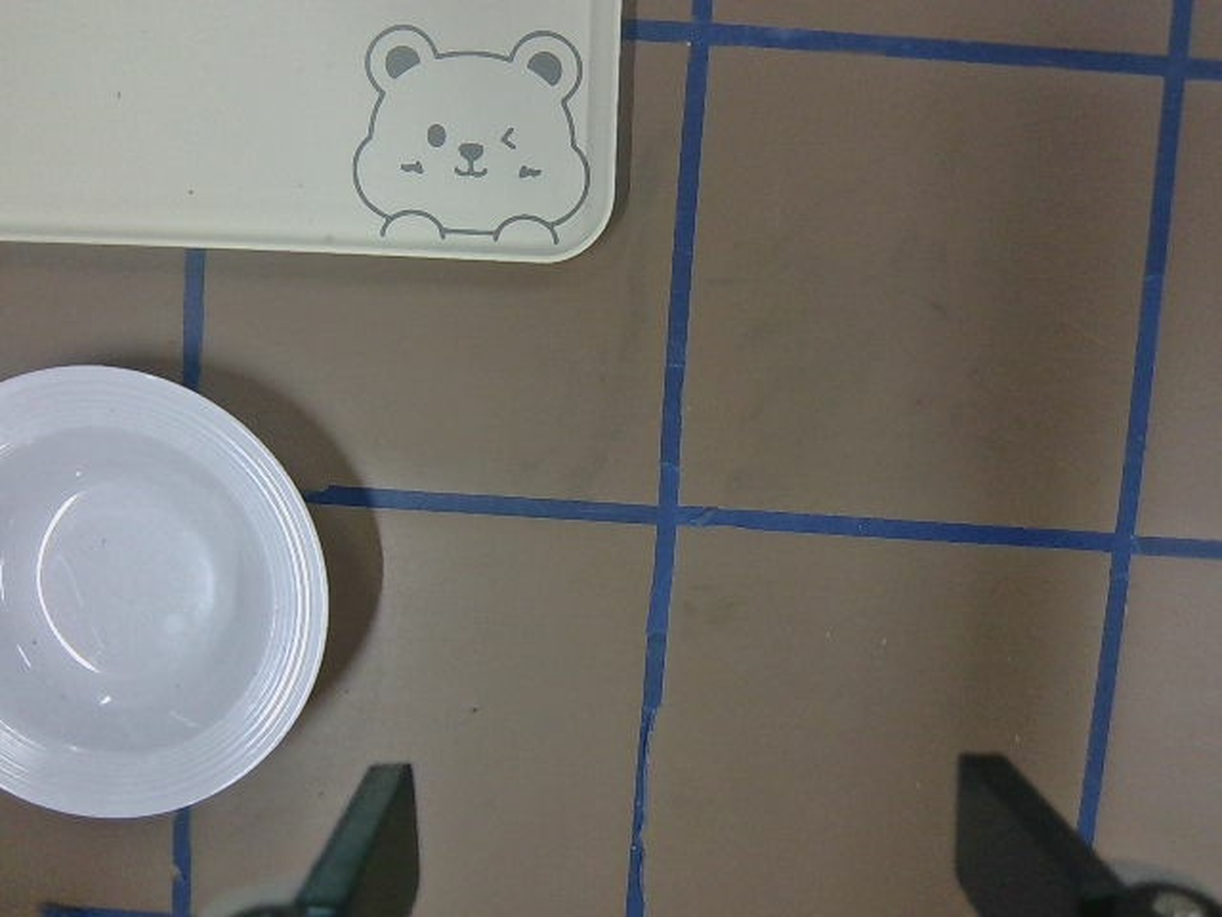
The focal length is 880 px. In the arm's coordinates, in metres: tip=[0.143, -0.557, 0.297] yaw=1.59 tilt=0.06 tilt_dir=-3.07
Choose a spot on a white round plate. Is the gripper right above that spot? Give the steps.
White round plate: pixel (163, 574)
Going straight down, the gripper lands at: (643, 549)
Gap right in the image ≈ -0.245 m
Gap up in the image ≈ -0.007 m
Image right, in the arm's axes = (cos(yaw), sin(yaw)) = (cos(1.59), sin(1.59)) = (-0.019, 1.000)
Image up, in the arm's axes = (-sin(yaw), cos(yaw)) = (-1.000, -0.019)
Move = gap right × image right + gap up × image up = -0.245 × (-0.019, 1.000) + (-0.007) × (-1.000, -0.019) = (0.012, -0.245) m
Target = tip + move = (0.143, -0.557) + (0.012, -0.245) = (0.155, -0.802) m
Distance to move = √(0.012² + (-0.245)²) = 0.245 m
Lined up (within 0.02 m)? 0.245 ≥ 0.02, so no
